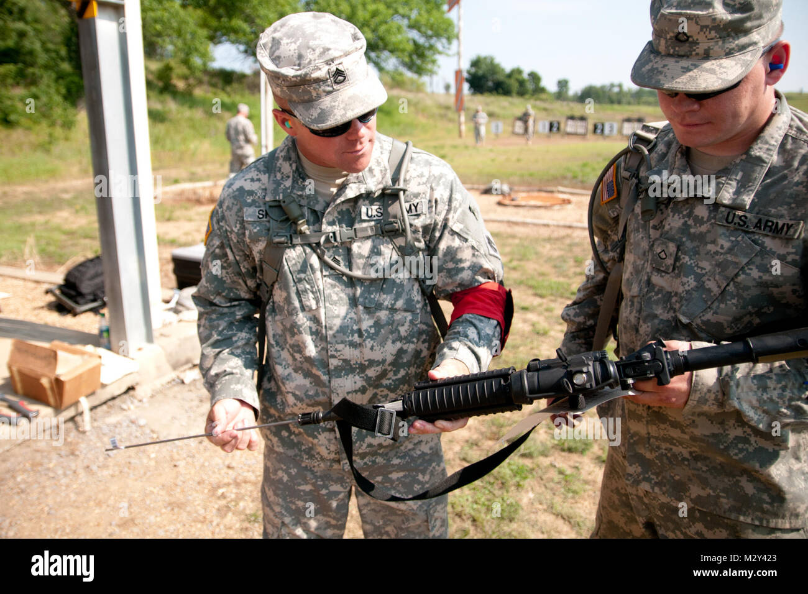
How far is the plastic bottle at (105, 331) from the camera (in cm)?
507.8
